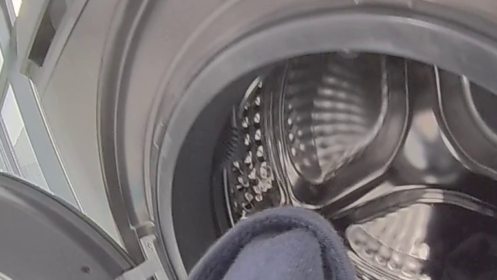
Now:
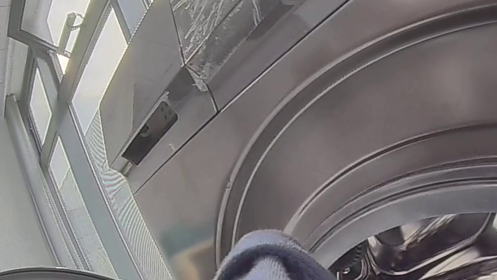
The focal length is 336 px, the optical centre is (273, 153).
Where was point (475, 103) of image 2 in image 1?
out of view
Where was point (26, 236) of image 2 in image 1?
out of view
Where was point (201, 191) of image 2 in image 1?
[85, 79]
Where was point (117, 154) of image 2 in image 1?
[25, 58]
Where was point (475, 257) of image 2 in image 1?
[385, 188]
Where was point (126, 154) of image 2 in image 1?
[31, 55]
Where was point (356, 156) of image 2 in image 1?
[198, 15]
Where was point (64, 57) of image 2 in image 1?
out of view
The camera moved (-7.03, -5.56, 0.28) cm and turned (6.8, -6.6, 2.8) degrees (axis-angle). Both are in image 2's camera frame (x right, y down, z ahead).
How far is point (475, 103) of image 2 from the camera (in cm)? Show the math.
Same point in image 1: out of view, so can't triangulate
Estimated depth ~ 13.6 cm
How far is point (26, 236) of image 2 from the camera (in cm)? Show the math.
Same point in image 1: out of view, so can't triangulate
Estimated depth ~ 298.9 cm
